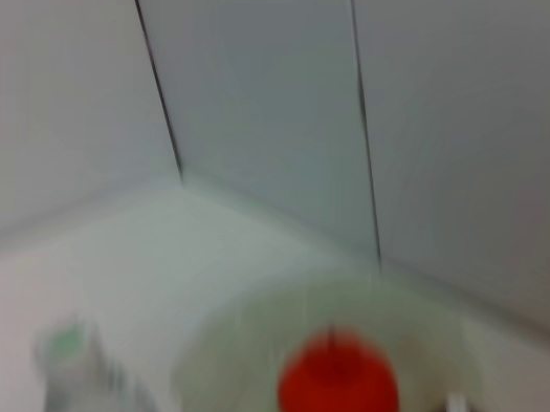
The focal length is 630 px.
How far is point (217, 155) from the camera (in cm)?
84.3
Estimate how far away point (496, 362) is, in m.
0.499
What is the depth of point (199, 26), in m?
0.731
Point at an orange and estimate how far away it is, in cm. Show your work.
Position in the image: (333, 394)
Endpoints: (281, 375), (394, 375)
Size in pixels = 394 − 281 = 113 px
Real size ≈ 8.2 cm
Depth = focal length × real size / size in pixels = 630 × 8.2 / 113 = 45.7 cm
